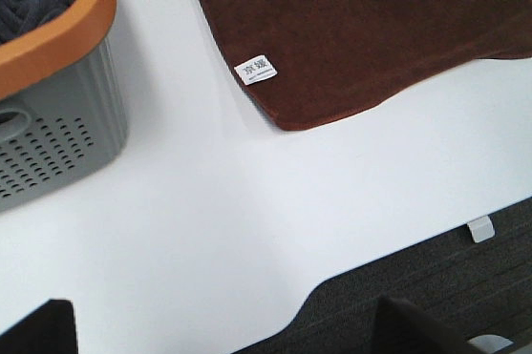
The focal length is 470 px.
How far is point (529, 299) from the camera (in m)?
1.121
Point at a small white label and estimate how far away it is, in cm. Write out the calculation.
Position in the image: (255, 71)
Endpoints: (241, 78), (270, 63)
Apparent size = sqrt((270 - 241)^2 + (78 - 63)^2) = 33 px
Real size: about 3.2 cm
Distance from the camera = focal length * real size / apparent size = 470 * 3.2 / 33 = 45.6 cm
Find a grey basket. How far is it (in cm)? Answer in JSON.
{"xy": [64, 131], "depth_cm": 31.9}
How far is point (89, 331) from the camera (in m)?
0.370
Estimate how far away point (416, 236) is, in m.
0.411
